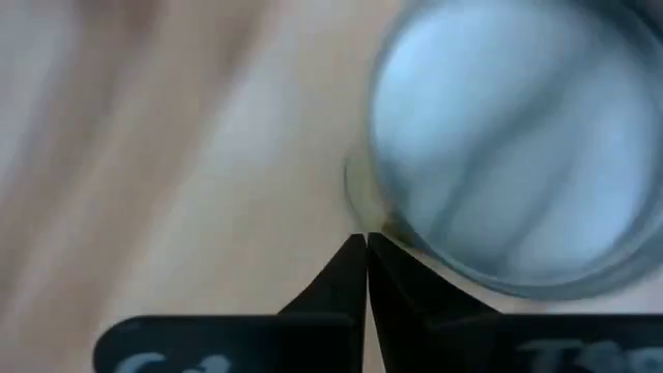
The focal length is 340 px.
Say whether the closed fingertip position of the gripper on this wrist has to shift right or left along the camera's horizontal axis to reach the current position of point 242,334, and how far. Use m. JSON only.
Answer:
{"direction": "left", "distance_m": 0.020}

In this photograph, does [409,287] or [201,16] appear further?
[201,16]

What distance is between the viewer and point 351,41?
165 millimetres

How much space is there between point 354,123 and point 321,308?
0.120 m

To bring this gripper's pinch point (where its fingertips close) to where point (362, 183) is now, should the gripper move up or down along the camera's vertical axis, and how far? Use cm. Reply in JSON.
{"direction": "up", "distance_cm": 2.2}

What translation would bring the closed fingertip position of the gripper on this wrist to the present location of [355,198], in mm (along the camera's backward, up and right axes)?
(-62, 15, 1)

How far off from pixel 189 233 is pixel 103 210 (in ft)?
0.146

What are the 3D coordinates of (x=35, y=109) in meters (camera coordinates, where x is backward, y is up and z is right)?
(-0.163, 0.040, -0.147)

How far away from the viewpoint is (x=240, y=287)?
6.72 inches

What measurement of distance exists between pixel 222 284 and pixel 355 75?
0.125 m

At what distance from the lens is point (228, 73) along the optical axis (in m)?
0.165

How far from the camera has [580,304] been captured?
17.9 centimetres

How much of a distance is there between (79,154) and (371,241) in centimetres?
15.7

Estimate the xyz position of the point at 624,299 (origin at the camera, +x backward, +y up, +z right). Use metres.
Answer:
(-0.178, -0.059, 0.155)

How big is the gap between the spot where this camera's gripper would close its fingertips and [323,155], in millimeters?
71

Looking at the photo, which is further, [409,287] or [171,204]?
[171,204]

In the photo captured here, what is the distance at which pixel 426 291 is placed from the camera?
67 millimetres

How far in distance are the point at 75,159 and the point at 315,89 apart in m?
0.125

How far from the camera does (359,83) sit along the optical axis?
166 millimetres

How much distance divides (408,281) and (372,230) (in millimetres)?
100

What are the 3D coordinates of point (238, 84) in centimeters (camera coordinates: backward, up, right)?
(-16.5, 5.2, -4.7)

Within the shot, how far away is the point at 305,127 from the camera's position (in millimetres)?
167

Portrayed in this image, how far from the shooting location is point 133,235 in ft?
0.551

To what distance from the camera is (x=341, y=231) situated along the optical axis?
0.171 metres
